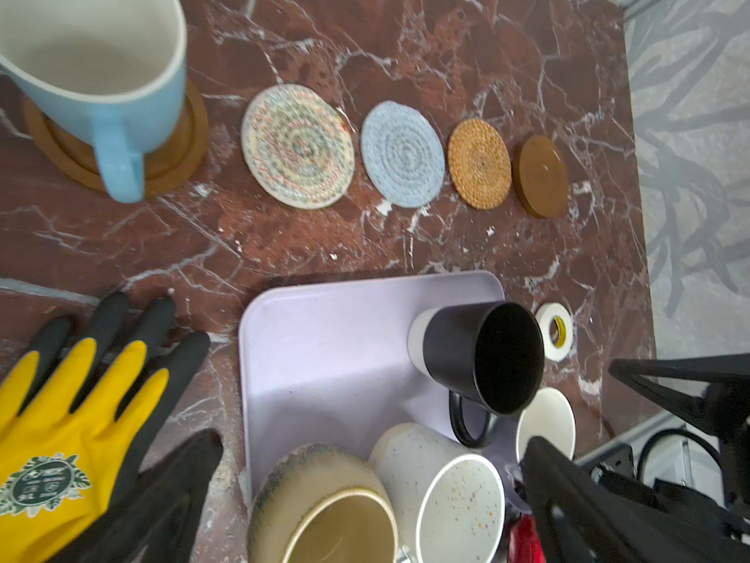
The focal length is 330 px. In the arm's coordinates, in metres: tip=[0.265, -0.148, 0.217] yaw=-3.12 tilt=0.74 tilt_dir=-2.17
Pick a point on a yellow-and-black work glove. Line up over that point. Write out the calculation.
Yellow-and-black work glove: pixel (66, 427)
Going straight down, the gripper lands at: (247, 360)
Offset right in the image ≈ -0.108 m
Offset up in the image ≈ -0.027 m
Image right, in the arm's axes = (cos(yaw), sin(yaw)) = (cos(-3.12), sin(-3.12)) = (-1.000, -0.022)
Image up, in the arm's axes = (-sin(yaw), cos(yaw)) = (0.022, -1.000)
Move = offset right × image right + offset up × image up = -0.108 × (-1.000, -0.022) + (-0.027) × (0.022, -1.000) = (0.107, 0.029) m
Target = tip + move = (0.265, -0.148) + (0.107, 0.029) = (0.372, -0.119) m
Length of the move = √(0.107² + 0.029²) = 0.111 m
Lined up before moving (within 0.02 m)? 0.111 ≥ 0.02, so no
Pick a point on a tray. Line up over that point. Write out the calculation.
Tray: pixel (333, 384)
Going straight down, the gripper lands at: (247, 360)
Offset right in the image ≈ 0.078 m
Offset up in the image ≈ -0.027 m
Image right, in the arm's axes = (cos(yaw), sin(yaw)) = (cos(-3.12), sin(-3.12)) = (-1.000, -0.022)
Image up, in the arm's axes = (-sin(yaw), cos(yaw)) = (0.022, -1.000)
Move = offset right × image right + offset up × image up = 0.078 × (-1.000, -0.022) + (-0.027) × (0.022, -1.000) = (-0.079, 0.025) m
Target = tip + move = (0.265, -0.148) + (-0.079, 0.025) = (0.186, -0.123) m
Length of the move = √((-0.079)² + 0.025²) = 0.083 m
Lined up before moving (within 0.02 m)? 0.083 ≥ 0.02, so no
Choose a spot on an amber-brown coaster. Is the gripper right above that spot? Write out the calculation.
Amber-brown coaster: pixel (480, 164)
Going straight down, the gripper lands at: (247, 360)
Offset right in the image ≈ 0.269 m
Offset up in the image ≈ 0.205 m
Image right, in the arm's axes = (cos(yaw), sin(yaw)) = (cos(-3.12), sin(-3.12)) = (-1.000, -0.022)
Image up, in the arm's axes = (-sin(yaw), cos(yaw)) = (0.022, -1.000)
Move = offset right × image right + offset up × image up = 0.269 × (-1.000, -0.022) + 0.205 × (0.022, -1.000) = (-0.264, -0.211) m
Target = tip + move = (0.265, -0.148) + (-0.264, -0.211) = (0.001, -0.359) m
Length of the move = √((-0.264)² + (-0.211)²) = 0.338 m
Lined up (within 0.02 m)? 0.338 ≥ 0.02, so no
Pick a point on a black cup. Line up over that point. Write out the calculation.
Black cup: pixel (490, 339)
Going straight down, the gripper lands at: (247, 360)
Offset right in the image ≈ 0.225 m
Offset up in the image ≈ 0.009 m
Image right, in the arm's axes = (cos(yaw), sin(yaw)) = (cos(-3.12), sin(-3.12)) = (-1.000, -0.022)
Image up, in the arm's axes = (-sin(yaw), cos(yaw)) = (0.022, -1.000)
Move = offset right × image right + offset up × image up = 0.225 × (-1.000, -0.022) + 0.009 × (0.022, -1.000) = (-0.225, -0.014) m
Target = tip + move = (0.265, -0.148) + (-0.225, -0.014) = (0.040, -0.162) m
Length of the move = √((-0.225)² + (-0.014)²) = 0.225 m
Lined up before moving (within 0.02 m)? 0.225 ≥ 0.02, so no
